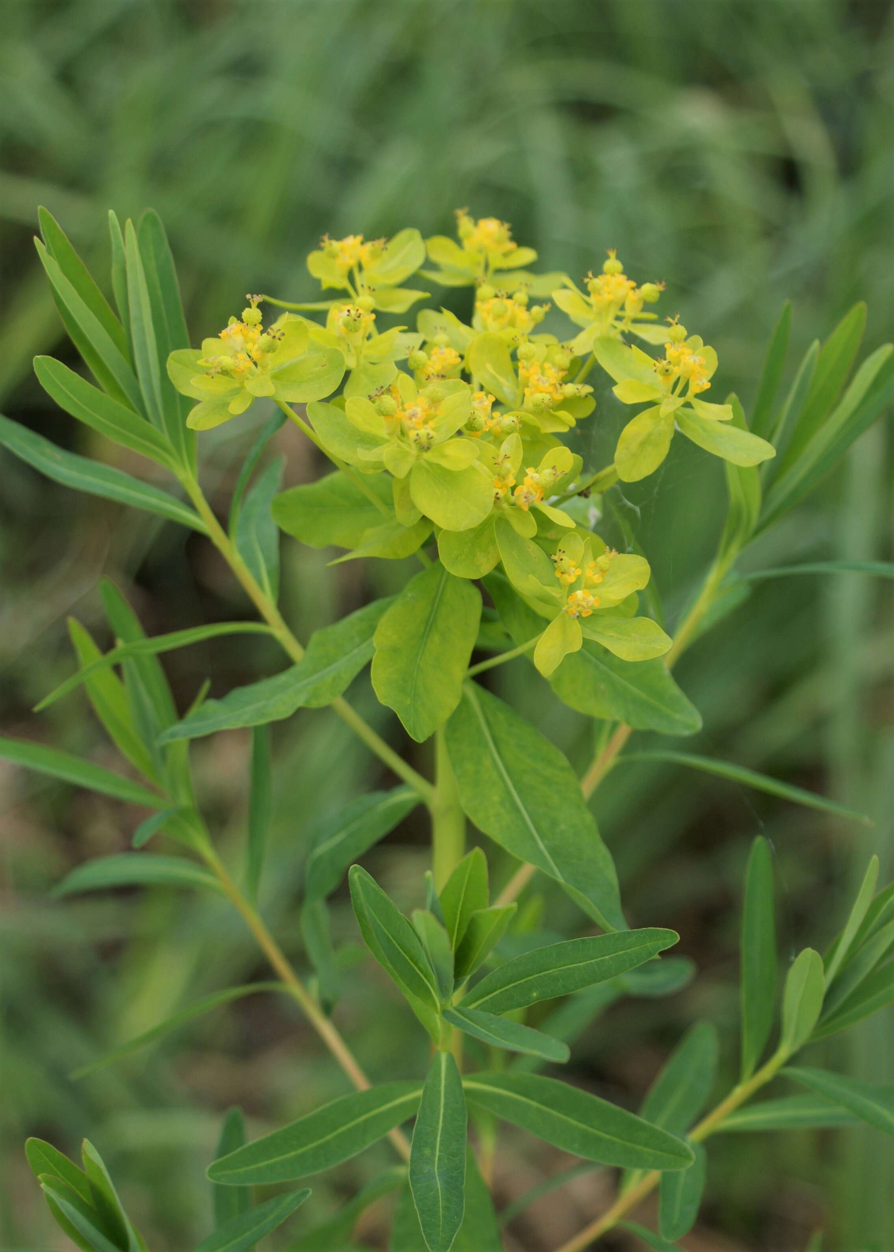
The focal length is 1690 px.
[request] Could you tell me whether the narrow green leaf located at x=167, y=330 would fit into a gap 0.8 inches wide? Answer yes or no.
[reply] yes
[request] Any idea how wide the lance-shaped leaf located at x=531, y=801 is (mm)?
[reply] Somewhere near 16 millimetres.
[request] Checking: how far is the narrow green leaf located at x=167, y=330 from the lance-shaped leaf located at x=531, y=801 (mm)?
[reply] I'd say 94 millimetres.
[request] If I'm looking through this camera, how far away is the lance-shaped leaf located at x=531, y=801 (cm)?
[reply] Depth: 25.3 centimetres.
